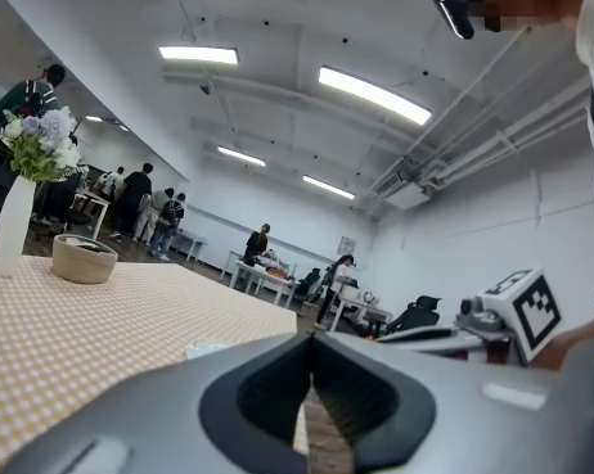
Relative to the camera, is the surface at (x=144, y=108) nearer than the surface at (x=476, y=249)? Yes or no?

no

Looking at this photo, what's the depth of the surface at (x=270, y=406)? Measure in m.

0.07 meters.

Am I right that the surface at (x=158, y=122) is closer to the camera than the surface at (x=216, y=63), or not? Yes or no?

no

Am I right that the surface at (x=336, y=73) is closer to the camera than the surface at (x=340, y=326), or not? Yes or no?

yes

Length of the straight line joining the surface at (x=216, y=63) and the surface at (x=336, y=73)? Measure in m.

2.45 meters or so.

Based on this photo, what's the distance between the surface at (x=144, y=108) and the surface at (x=340, y=326)? Measure in m.

They're about 5.81 meters apart.

